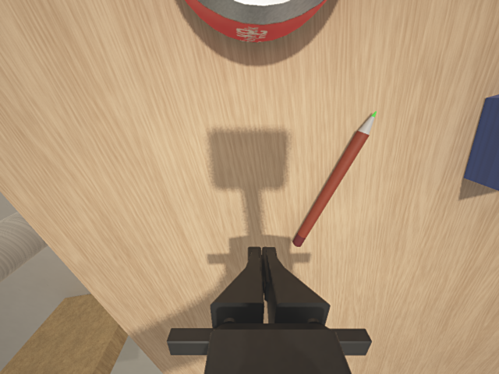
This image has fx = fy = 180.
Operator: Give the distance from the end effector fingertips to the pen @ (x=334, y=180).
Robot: About 2.9 inches.
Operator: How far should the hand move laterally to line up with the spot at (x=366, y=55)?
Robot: Right by 2.2 inches.
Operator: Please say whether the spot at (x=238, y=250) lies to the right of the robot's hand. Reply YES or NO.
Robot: NO.
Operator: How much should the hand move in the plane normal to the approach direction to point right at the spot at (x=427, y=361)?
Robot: Right by 10.0 inches / down by 9.7 inches.
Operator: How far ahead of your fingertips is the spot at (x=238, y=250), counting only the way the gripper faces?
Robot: About 0.9 inches.
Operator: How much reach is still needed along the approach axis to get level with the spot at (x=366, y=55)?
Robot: About 0.7 inches.
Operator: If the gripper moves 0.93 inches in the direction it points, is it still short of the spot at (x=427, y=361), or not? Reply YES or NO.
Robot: YES.
